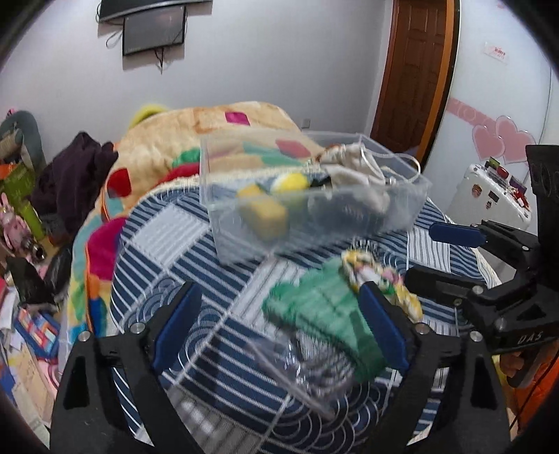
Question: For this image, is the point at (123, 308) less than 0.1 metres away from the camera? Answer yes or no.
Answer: no

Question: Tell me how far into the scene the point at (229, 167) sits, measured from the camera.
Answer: roughly 0.326 metres

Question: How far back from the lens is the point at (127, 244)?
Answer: roughly 0.201 metres

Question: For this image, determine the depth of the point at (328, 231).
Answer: roughly 0.208 metres

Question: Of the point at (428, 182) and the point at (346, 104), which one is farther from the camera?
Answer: the point at (346, 104)

